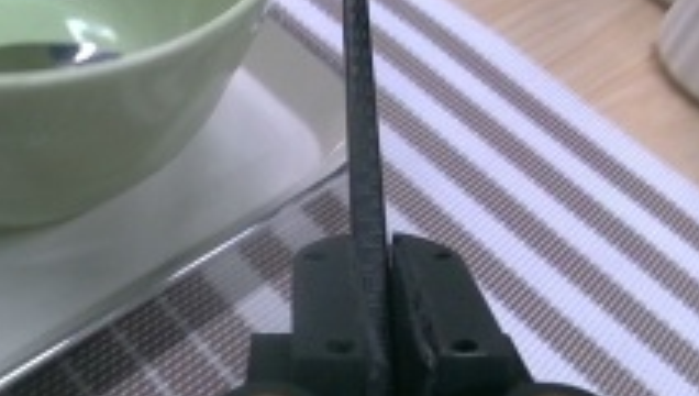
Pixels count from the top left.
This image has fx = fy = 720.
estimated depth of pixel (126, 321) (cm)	15.4
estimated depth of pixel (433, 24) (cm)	26.1
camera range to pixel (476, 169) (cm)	21.6
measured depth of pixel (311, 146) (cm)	20.1
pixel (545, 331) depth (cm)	18.3
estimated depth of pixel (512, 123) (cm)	23.5
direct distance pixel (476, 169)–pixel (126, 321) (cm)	11.3
